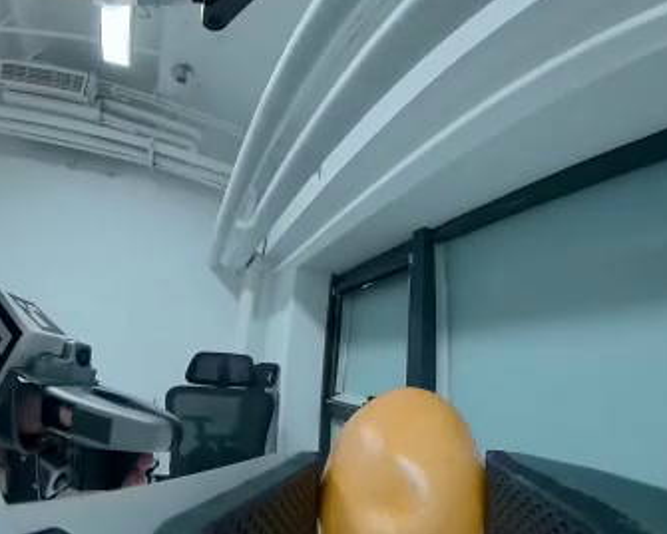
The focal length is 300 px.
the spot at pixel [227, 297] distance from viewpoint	9.0 feet
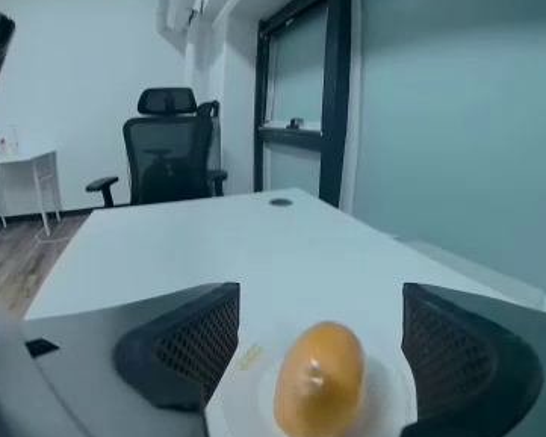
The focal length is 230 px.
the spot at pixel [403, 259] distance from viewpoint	1.2 feet
